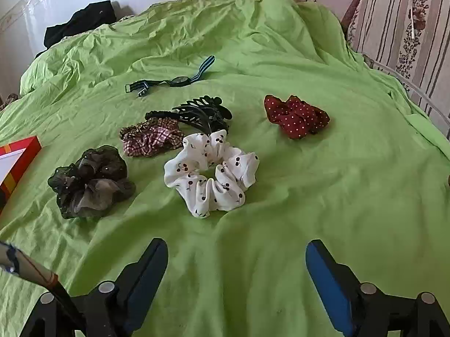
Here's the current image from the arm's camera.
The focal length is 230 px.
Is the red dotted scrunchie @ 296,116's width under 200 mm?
Yep.

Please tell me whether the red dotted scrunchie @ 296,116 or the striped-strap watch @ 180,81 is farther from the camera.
the striped-strap watch

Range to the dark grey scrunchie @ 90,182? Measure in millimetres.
205 mm from the camera.

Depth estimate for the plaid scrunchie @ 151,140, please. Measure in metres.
Roughly 0.272 m from the viewpoint.

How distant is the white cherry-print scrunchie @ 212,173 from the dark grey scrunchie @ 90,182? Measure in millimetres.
Close to 134 mm.

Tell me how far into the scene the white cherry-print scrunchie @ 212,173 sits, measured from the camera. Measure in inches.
Its depth is about 8.5 in.

